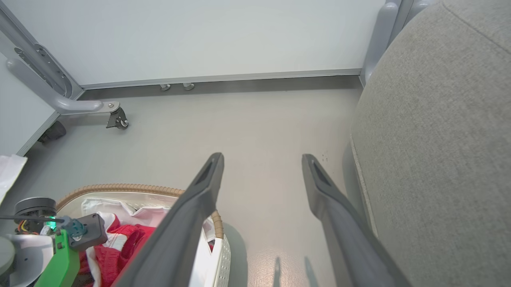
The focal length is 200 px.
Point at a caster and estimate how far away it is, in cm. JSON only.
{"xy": [117, 118], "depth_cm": 58.4}
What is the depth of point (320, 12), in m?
0.44
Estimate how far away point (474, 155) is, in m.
0.13
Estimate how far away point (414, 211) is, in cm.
17.4
